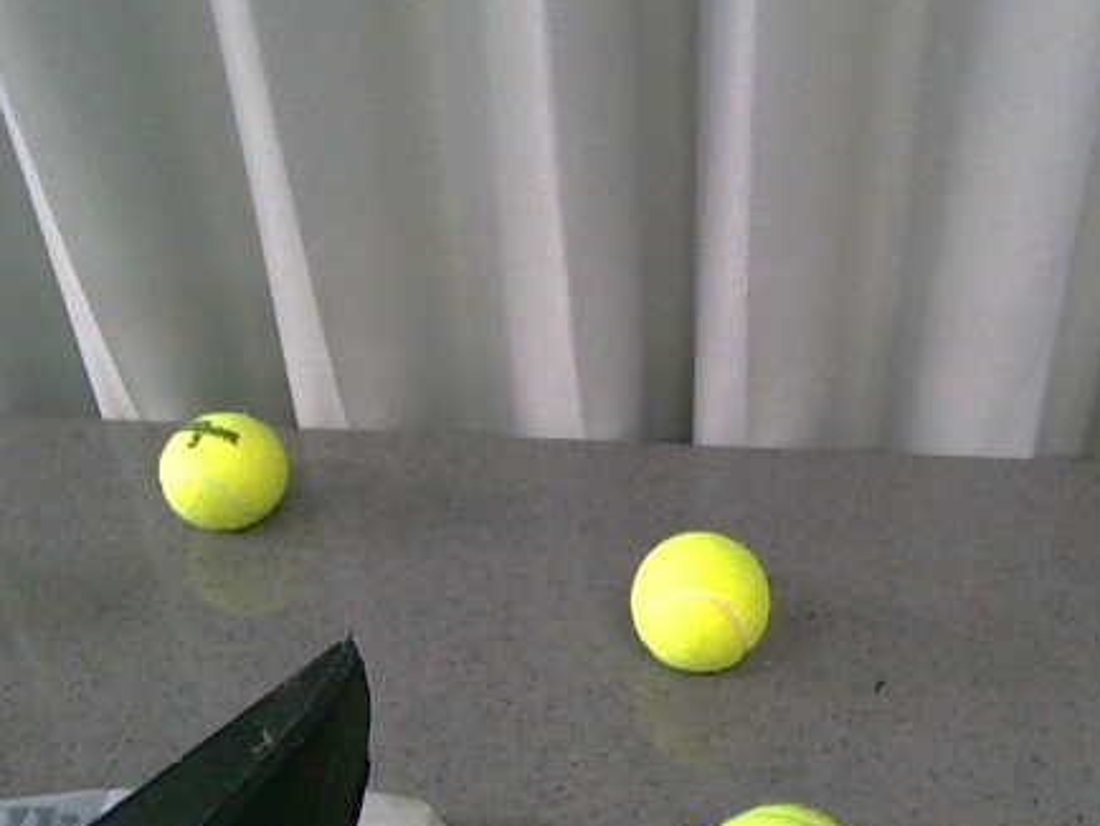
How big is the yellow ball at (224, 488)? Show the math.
Actual span ≈ 6.7 cm
Endpoints: (224, 414), (224, 530)
Span in pixels = 530 - 414 = 116 px
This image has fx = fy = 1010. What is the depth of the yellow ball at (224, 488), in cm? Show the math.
Distance = focal length * actual span / span in pixels = 1010 * 6.7 / 116 = 58.3 cm
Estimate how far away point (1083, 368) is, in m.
0.684
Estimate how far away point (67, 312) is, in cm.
69.1
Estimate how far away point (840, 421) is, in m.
0.704
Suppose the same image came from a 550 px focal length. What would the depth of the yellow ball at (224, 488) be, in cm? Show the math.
Distance = focal length * actual span / span in pixels = 550 * 6.7 / 116 = 31.8 cm
